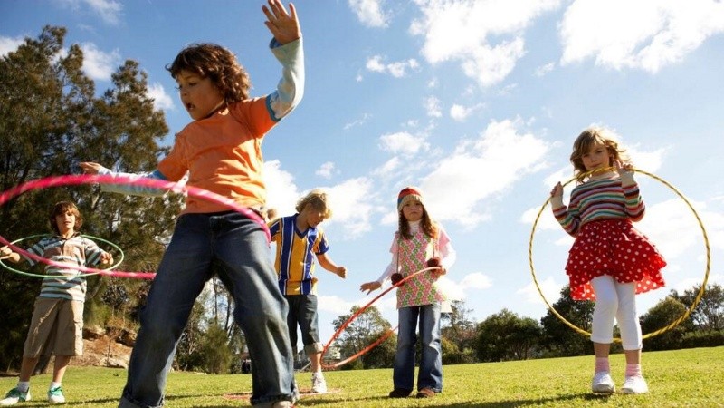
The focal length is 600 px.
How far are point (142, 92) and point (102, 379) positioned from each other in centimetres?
1194

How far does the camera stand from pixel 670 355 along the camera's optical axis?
49.6 ft

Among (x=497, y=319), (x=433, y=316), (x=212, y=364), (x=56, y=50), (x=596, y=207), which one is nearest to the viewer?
(x=596, y=207)

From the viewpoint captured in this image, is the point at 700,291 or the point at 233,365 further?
the point at 233,365

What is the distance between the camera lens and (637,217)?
4.62m

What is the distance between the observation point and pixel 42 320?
6309mm

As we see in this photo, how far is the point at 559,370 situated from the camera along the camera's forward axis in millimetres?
10062

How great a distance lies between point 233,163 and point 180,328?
90cm

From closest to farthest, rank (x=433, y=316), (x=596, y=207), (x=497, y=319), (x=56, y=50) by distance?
(x=596, y=207) < (x=433, y=316) < (x=56, y=50) < (x=497, y=319)

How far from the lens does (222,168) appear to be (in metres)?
3.21

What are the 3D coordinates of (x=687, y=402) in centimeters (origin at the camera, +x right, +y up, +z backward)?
(201, -122, -371)

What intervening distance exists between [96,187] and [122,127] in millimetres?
2579

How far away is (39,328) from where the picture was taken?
6.28 metres

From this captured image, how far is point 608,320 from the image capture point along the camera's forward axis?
177 inches

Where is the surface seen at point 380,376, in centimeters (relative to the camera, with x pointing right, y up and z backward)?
(34, -316, -1098)

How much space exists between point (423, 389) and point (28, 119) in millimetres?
20008

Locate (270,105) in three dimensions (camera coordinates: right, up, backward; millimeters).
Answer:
(-502, 537, -3279)

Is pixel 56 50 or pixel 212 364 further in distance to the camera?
pixel 212 364

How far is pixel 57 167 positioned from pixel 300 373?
1137 cm

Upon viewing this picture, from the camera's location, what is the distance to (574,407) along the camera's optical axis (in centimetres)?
386

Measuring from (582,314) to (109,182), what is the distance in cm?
3344

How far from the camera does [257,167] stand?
3.38 meters
